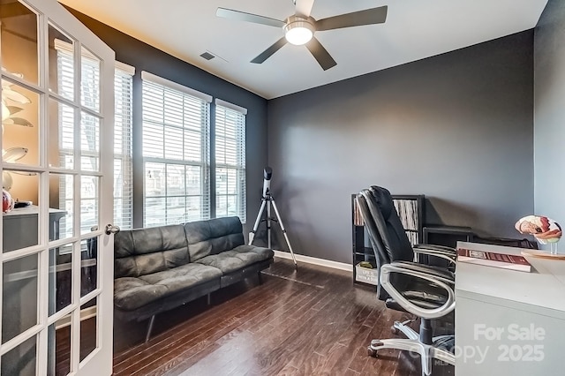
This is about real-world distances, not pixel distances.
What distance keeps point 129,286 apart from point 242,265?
1090 mm

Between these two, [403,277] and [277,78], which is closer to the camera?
[403,277]

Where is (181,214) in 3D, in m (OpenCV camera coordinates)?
(-1.30, 0.35, 3.30)

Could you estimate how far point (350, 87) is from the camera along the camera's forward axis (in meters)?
3.76

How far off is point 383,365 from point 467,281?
110cm

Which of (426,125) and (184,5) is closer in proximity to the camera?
(184,5)

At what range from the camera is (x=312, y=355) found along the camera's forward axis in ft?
6.12

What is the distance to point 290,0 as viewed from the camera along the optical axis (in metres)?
2.13

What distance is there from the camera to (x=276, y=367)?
1.74 metres

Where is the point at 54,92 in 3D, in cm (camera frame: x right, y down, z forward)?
(-108, -45, 122)

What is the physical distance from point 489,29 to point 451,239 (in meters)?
2.25

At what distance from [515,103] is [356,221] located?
6.86 ft

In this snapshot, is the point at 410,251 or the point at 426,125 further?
the point at 426,125

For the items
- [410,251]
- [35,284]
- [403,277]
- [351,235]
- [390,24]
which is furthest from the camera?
[351,235]

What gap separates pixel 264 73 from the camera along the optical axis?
11.9 feet

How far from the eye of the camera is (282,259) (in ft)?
14.2

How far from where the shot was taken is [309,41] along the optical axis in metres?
2.20

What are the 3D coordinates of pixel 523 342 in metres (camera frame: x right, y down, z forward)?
(0.78, 0.50, 0.83)

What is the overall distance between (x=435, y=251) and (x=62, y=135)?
8.13 feet

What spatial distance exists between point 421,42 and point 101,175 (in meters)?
3.29

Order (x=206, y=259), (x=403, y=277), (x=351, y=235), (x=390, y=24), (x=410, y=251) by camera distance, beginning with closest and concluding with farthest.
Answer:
1. (x=403, y=277)
2. (x=410, y=251)
3. (x=390, y=24)
4. (x=206, y=259)
5. (x=351, y=235)

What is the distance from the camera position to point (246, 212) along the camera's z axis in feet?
14.1

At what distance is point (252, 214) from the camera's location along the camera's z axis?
440cm
